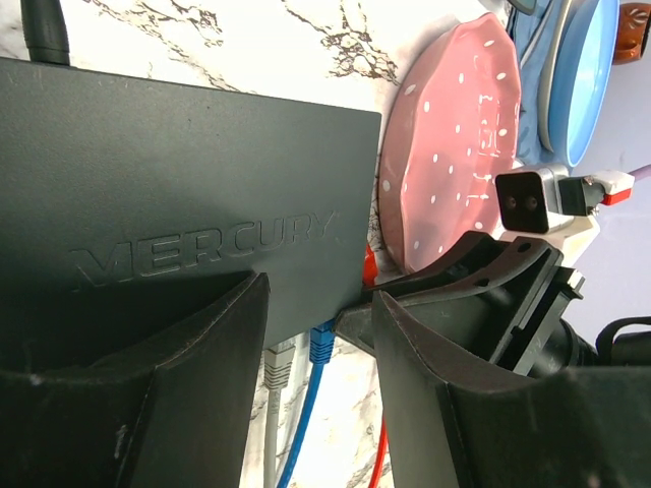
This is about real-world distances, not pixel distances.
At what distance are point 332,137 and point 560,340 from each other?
0.18 m

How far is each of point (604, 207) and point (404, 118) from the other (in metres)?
0.60

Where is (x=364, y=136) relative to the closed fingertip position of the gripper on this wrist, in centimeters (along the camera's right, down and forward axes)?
(2.3, -6.9, 2.9)

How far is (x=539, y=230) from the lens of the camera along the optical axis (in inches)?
9.80

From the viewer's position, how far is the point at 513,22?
334 millimetres

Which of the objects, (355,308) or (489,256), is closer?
(355,308)

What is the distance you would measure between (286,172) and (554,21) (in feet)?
1.31

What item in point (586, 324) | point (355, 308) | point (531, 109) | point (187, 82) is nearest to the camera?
point (187, 82)

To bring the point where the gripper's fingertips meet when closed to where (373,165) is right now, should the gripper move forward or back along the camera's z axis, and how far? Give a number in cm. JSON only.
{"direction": "forward", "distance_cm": 3.9}

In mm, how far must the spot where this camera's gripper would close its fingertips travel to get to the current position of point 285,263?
20

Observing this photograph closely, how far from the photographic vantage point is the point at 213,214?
0.421ft

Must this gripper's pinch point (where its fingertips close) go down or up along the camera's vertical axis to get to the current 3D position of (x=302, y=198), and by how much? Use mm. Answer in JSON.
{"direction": "up", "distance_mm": 39}

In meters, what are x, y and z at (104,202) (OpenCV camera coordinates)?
(-0.058, -0.012, 0.102)

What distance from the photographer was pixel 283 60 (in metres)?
0.17

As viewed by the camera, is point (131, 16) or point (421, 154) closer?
point (131, 16)

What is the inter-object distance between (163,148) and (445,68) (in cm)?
20.4

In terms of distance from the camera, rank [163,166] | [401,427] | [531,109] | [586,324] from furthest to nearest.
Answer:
1. [586,324]
2. [531,109]
3. [163,166]
4. [401,427]

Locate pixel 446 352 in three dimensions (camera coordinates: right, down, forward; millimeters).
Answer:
(26, 22, 86)

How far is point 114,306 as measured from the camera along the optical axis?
0.11m

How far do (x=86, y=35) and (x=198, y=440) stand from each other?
0.371ft

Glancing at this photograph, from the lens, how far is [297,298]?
0.565 feet

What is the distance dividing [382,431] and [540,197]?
0.745 feet

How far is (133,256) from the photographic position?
112 mm

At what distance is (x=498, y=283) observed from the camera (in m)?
0.20

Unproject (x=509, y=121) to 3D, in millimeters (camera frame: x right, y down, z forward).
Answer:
(156, -110, 341)

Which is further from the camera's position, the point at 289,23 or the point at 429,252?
the point at 429,252

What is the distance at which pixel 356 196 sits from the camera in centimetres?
18.5
